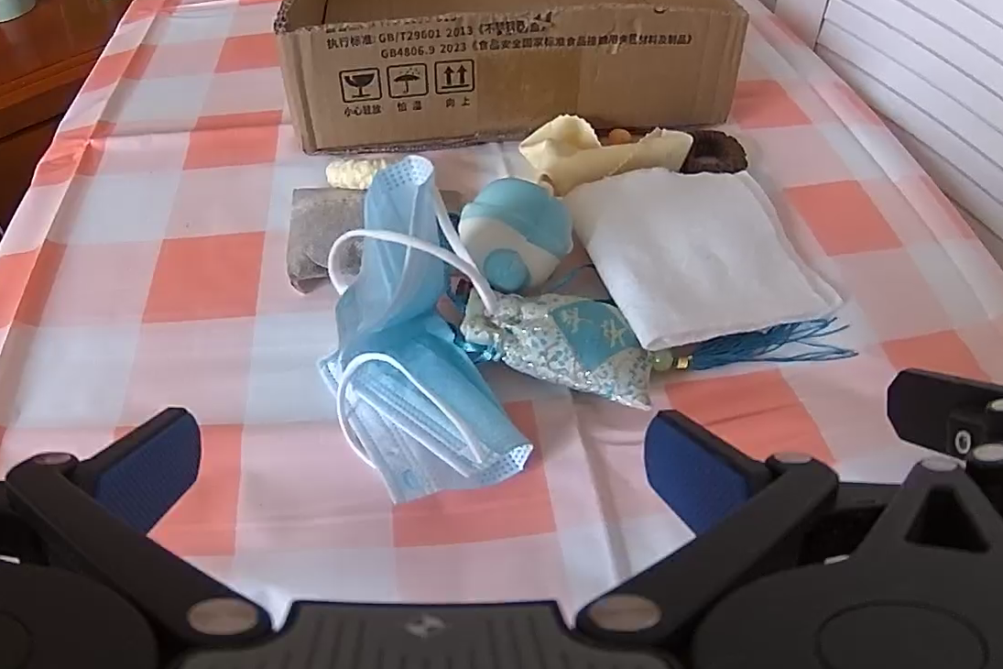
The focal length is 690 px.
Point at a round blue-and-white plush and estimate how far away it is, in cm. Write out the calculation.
Pixel: (515, 231)
Edge pixels: (478, 195), (553, 270)
Size in pixels = sqrt((553 - 478)**2 + (270 - 195)**2) = 106 px
Physical size ~ 4.4 cm
Distance = focal length * physical size / size in pixels = 690 * 4.4 / 106 = 28.6 cm
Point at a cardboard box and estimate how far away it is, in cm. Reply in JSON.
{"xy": [429, 25], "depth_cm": 32.5}
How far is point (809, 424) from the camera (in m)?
0.237
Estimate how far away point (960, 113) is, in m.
0.406
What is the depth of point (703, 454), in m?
0.112
